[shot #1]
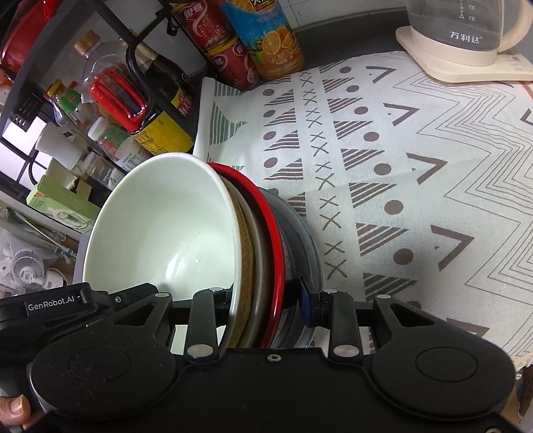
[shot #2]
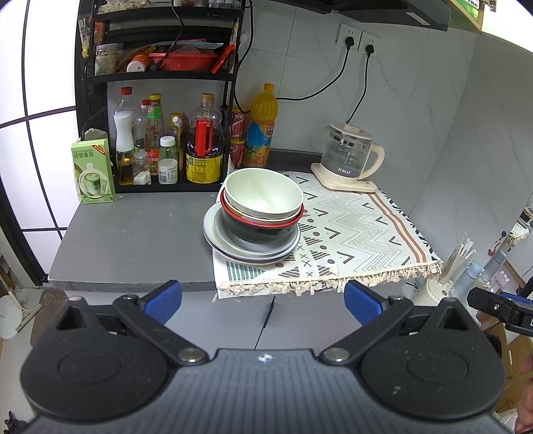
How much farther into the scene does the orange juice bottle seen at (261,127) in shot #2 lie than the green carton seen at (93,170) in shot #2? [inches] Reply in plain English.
8.3 inches, approximately.
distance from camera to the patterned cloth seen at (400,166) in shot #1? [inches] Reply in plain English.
Depth: 8.5 inches.
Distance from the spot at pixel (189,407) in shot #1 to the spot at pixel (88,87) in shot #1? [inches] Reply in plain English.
Straight line: 13.0 inches.
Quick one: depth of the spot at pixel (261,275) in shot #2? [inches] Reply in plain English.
About 18.0 inches from the camera.
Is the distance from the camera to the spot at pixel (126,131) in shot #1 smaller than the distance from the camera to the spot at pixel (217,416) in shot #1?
Nope
